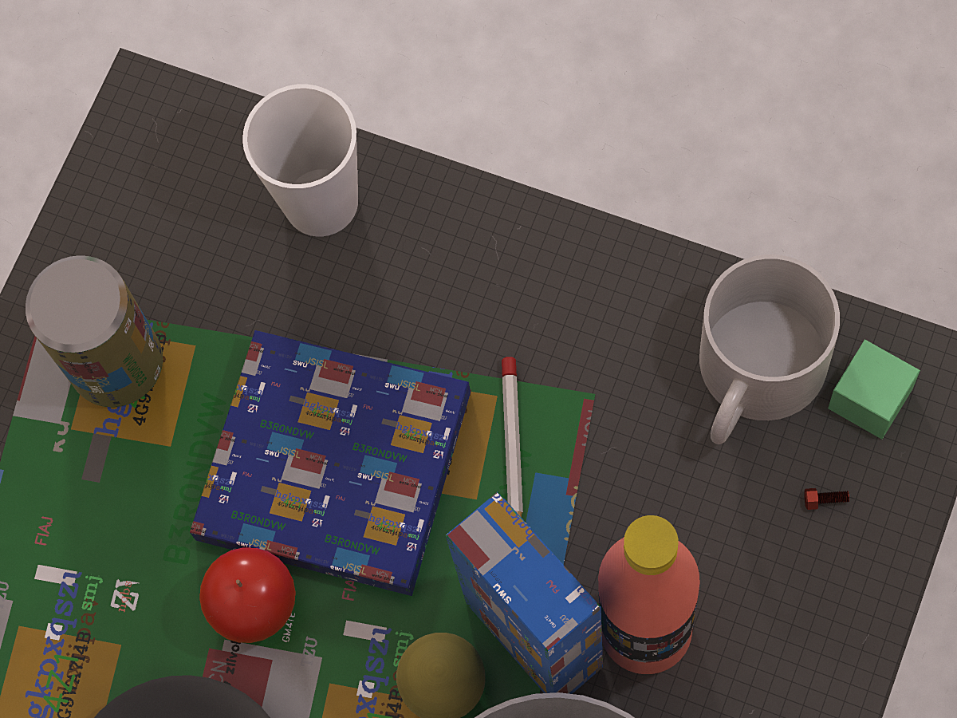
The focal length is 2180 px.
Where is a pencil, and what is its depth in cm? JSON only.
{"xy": [512, 434], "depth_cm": 145.8}
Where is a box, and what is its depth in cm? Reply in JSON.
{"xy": [527, 597], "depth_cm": 124.5}
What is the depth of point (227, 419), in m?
1.46
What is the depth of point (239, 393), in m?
1.46
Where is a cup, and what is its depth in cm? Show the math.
Position in the image: (305, 152)
Endpoints: (248, 162), (356, 159)
Span in the image = √((356 - 248)² + (162 - 159)²) = 108 px
True span ≈ 7.3 cm
Depth = focal length × true span / span in the image = 2180 × 7.3 / 108 = 147.4 cm
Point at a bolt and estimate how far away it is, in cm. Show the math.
Position in the image: (823, 498)
Endpoints: (805, 499), (848, 499)
Span in the image = 848 - 805 = 43 px
True span ≈ 2.9 cm
Depth = focal length × true span / span in the image = 2180 × 2.9 / 43 = 147.0 cm
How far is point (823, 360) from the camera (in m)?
1.39
